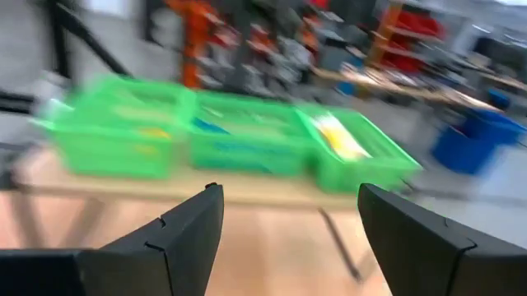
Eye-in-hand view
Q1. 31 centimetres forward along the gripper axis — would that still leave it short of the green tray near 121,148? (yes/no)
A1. No.

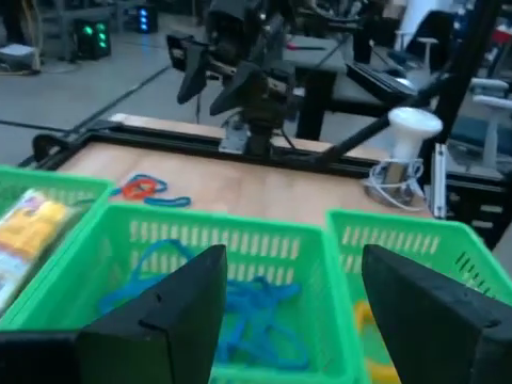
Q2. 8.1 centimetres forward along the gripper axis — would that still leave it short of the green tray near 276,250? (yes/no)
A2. Yes.

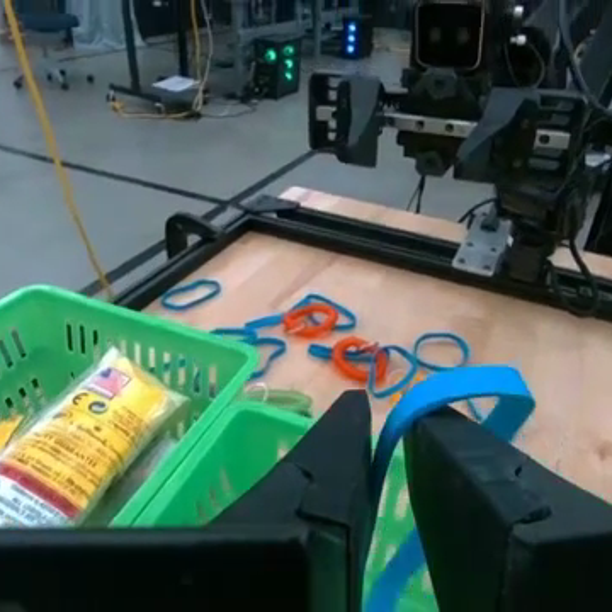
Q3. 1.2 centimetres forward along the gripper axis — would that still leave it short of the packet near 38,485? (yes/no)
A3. Yes.

